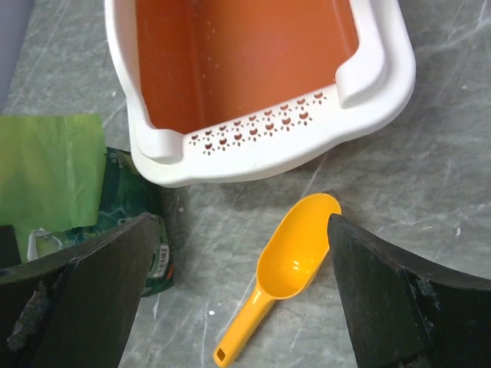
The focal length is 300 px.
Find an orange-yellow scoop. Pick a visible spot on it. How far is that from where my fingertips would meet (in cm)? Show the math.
Where the fingertips would meet: pixel (240, 219), depth ≈ 14.9 cm
Orange-yellow scoop: pixel (292, 257), depth ≈ 33.1 cm
Forward = object depth - fingertip depth = 33.1 - 14.9 = 18.2 cm
Right of the fingertips ≈ 5.1 cm
Down from the fingertips ≈ 6.4 cm
Distance = √(forward² + right² + down²) = √(18.2² + 5.1² + 6.4²) = 20.0 cm
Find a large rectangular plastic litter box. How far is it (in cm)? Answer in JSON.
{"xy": [242, 88], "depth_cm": 41.4}
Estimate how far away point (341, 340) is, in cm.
31.6
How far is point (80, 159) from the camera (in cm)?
32.3
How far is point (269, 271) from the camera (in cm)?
32.9
